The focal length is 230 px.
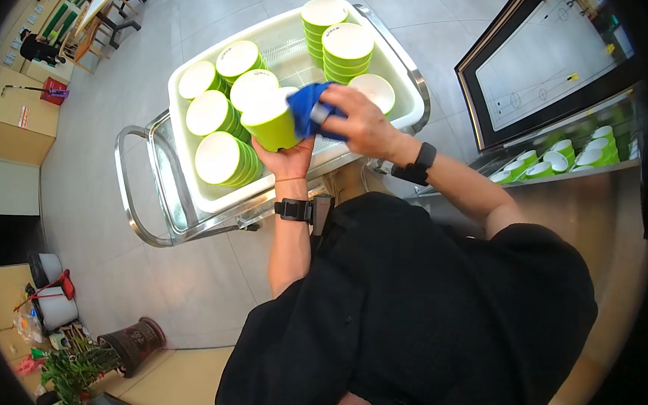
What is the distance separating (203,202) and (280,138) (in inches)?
9.28

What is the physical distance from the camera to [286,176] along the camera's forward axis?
378mm

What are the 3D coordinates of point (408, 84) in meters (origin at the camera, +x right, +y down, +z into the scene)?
(0.187, -0.252, 0.425)

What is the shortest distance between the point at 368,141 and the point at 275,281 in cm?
27.4

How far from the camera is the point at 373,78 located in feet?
1.460

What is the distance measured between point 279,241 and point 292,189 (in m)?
0.090

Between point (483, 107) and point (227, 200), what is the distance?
4.256ft

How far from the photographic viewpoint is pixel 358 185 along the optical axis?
56.5cm

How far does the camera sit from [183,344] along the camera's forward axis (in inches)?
48.05

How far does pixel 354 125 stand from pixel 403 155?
0.087 metres

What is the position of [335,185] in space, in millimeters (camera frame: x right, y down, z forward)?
(29, -46, 606)

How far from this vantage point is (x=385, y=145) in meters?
0.318

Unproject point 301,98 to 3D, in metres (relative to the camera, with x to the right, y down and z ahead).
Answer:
(-0.030, -0.147, 0.299)

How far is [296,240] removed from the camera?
0.379 metres

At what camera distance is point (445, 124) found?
1225 mm

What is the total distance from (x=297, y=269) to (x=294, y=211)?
0.325ft

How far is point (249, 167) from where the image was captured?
48.7cm

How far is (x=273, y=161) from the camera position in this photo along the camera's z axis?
37.3 cm
